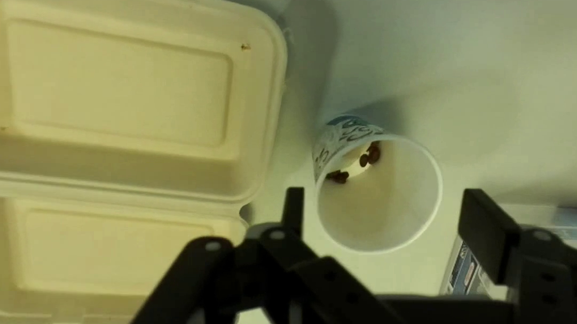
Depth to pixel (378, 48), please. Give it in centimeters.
It's roughly 32.7 cm from the lens.

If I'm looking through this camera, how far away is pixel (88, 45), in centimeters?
31.0 cm from the camera.

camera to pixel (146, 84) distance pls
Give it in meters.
That's 0.323 m.

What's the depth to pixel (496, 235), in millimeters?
130 mm or so.

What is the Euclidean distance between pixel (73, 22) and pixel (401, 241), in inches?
Roughly 11.9 in in a straight line.

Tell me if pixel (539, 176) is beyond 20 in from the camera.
No

